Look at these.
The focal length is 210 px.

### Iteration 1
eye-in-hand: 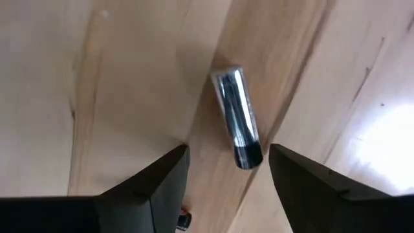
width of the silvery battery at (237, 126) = 1.3 cm.

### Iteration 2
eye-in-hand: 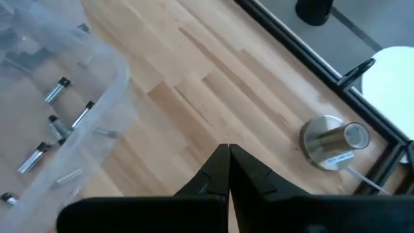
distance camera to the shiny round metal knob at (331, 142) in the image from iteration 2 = 33.9 cm.
